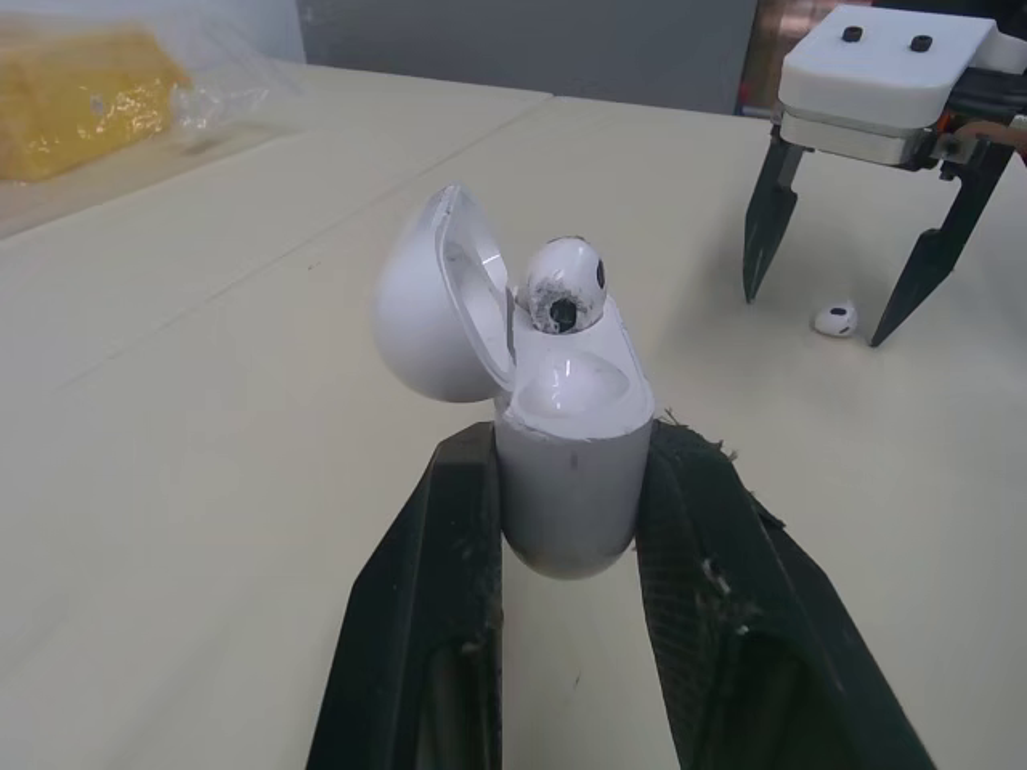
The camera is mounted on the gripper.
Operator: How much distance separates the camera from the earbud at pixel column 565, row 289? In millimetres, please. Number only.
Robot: 83
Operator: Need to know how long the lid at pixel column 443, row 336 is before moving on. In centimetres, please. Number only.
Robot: 2.8
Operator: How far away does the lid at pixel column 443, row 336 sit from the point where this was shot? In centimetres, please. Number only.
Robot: 7.4
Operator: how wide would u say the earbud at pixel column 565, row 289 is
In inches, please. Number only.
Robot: 0.4
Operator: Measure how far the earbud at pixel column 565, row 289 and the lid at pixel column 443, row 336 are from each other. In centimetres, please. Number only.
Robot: 1.9
